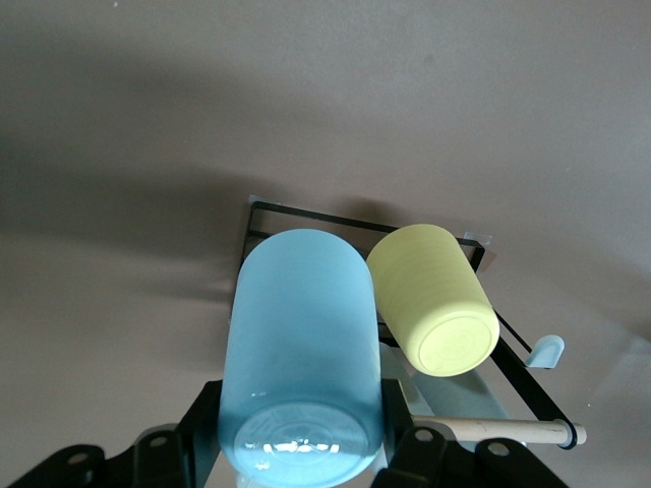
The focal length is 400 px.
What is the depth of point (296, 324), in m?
0.136
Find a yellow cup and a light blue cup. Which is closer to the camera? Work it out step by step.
Yellow cup: at (434, 307), depth: about 21.8 cm
Light blue cup: at (301, 406), depth: about 11.7 cm
Depths: 11.7 < 21.8
Closer: light blue cup
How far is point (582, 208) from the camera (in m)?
0.403
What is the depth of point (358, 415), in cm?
12.2
